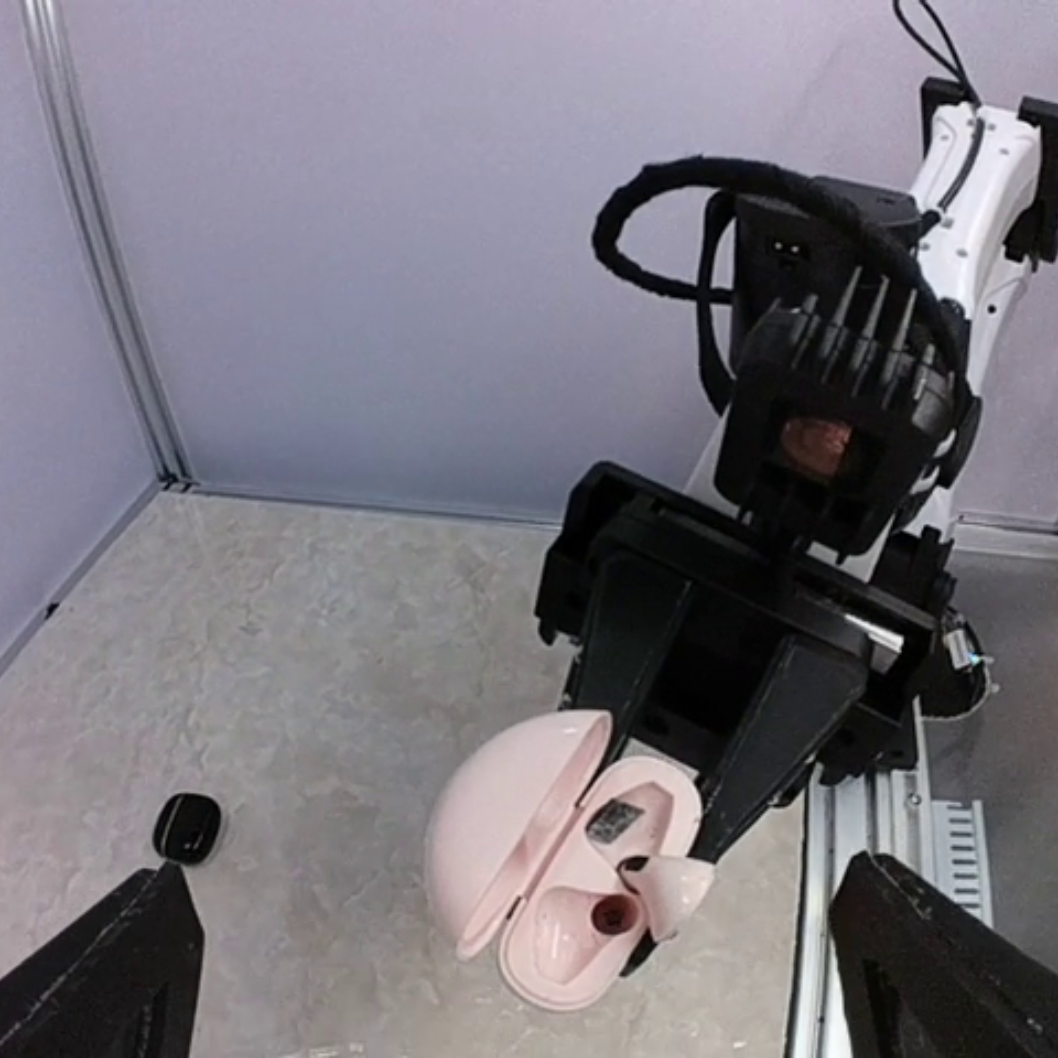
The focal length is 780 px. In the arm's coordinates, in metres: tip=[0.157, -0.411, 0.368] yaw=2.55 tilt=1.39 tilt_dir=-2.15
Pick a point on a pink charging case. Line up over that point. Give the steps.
Pink charging case: pixel (527, 843)
Spot straight below the gripper: (528, 986)
Gap right in the image ≈ 0.001 m
Gap up in the image ≈ 0.018 m
Image right, in the arm's axes = (cos(yaw), sin(yaw)) = (cos(2.55), sin(2.55)) = (-0.830, 0.558)
Image up, in the arm's axes = (-sin(yaw), cos(yaw)) = (-0.558, -0.830)
Move = gap right × image right + gap up × image up = 0.001 × (-0.830, 0.558) + 0.018 × (-0.558, -0.830) = (-0.011, -0.014) m
New position = tip + move = (0.157, -0.411) + (-0.011, -0.014) = (0.146, -0.425) m
Distance to move = √((-0.011)² + (-0.014)²) = 0.018 m
Lined up before moving (within 0.02 m)? 0.018 < 0.02, so yes
